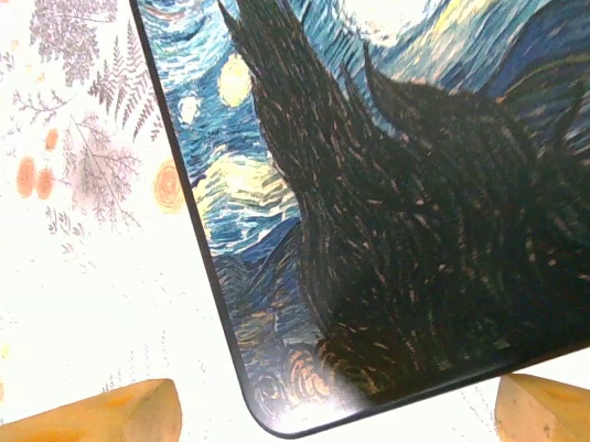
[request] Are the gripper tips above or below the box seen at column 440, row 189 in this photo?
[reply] Below.
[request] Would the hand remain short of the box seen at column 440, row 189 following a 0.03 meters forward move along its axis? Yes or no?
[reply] No.
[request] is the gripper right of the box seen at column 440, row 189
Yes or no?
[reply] No.
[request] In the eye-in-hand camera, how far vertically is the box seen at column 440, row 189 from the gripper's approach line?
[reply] Up: 0.042 meters.
